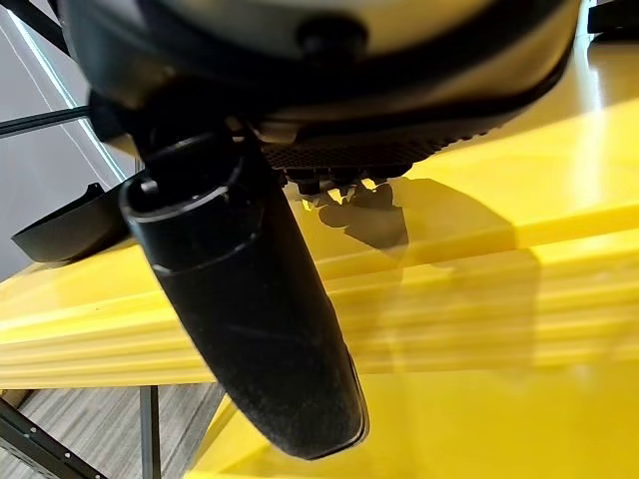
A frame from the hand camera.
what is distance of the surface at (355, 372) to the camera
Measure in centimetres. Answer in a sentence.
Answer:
The depth is 8 centimeters.
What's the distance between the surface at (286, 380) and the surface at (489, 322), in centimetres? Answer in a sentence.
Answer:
They're about 7 centimeters apart.
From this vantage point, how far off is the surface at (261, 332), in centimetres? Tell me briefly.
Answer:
6 centimeters.
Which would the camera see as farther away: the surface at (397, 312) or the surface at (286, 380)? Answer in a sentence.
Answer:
The surface at (397, 312) is the farther one.
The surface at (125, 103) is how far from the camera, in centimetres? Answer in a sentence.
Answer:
I'd say 5 centimeters.
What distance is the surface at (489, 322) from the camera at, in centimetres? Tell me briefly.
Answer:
Approximately 10 centimeters.
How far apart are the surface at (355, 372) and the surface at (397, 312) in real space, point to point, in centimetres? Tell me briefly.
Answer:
Roughly 3 centimeters.
